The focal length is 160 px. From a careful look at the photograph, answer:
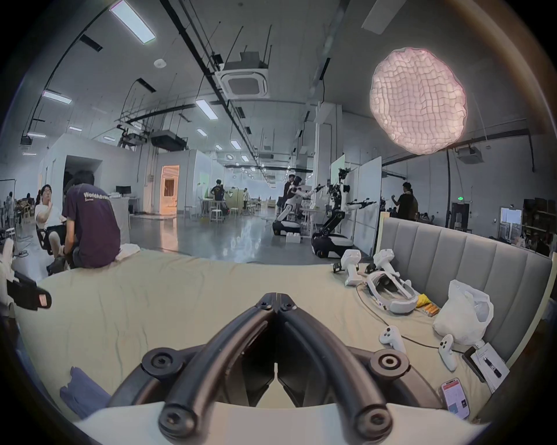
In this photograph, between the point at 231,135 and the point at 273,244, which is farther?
the point at 231,135

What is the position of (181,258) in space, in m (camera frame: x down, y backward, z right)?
(0.235, -0.938, -0.636)

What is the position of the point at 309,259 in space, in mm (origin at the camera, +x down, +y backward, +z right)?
(585, -2578, 490)

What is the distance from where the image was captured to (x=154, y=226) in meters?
4.078

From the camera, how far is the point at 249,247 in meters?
3.109

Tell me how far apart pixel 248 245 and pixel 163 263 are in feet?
7.861

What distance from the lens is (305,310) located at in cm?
56.7

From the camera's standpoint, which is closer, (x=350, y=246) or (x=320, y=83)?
(x=350, y=246)

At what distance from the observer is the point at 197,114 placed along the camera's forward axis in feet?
17.380

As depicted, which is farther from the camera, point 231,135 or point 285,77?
point 231,135

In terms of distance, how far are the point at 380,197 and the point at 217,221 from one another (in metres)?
4.918

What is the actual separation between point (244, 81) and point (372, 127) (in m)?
6.089

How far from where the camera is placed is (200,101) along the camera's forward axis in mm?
3131

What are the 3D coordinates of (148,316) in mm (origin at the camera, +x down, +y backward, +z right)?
(317, -381, -439)

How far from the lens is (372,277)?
2.291 feet

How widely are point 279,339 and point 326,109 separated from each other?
4.879 metres

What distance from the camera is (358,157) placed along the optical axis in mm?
6225

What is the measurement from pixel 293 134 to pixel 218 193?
443.0 cm

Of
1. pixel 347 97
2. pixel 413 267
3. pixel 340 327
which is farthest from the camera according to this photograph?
pixel 347 97

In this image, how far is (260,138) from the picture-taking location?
7.363m

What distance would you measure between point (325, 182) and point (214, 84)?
4.744 m

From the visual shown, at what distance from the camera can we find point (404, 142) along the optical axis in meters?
0.954

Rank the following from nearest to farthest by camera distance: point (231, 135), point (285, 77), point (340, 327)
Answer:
point (340, 327) → point (285, 77) → point (231, 135)
